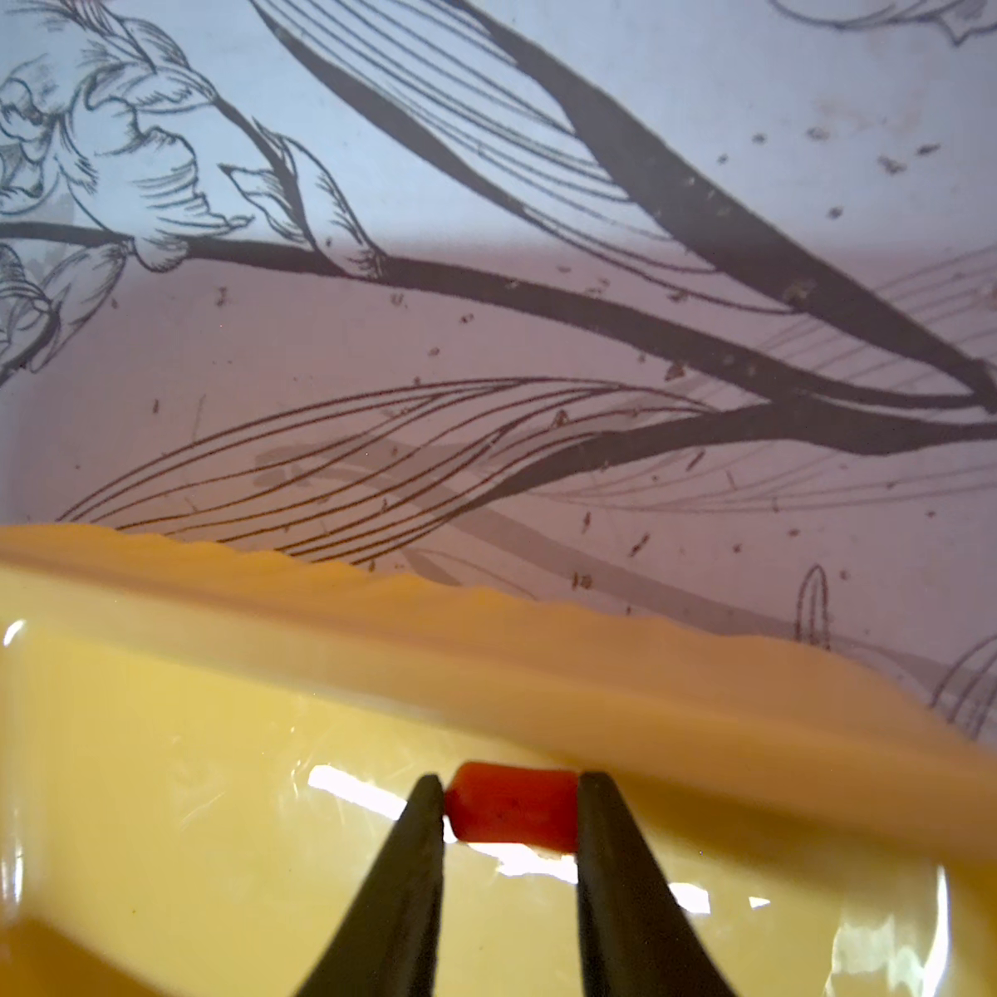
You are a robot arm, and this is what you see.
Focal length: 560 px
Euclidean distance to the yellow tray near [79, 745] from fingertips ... 12.5 centimeters
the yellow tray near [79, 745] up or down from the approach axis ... down
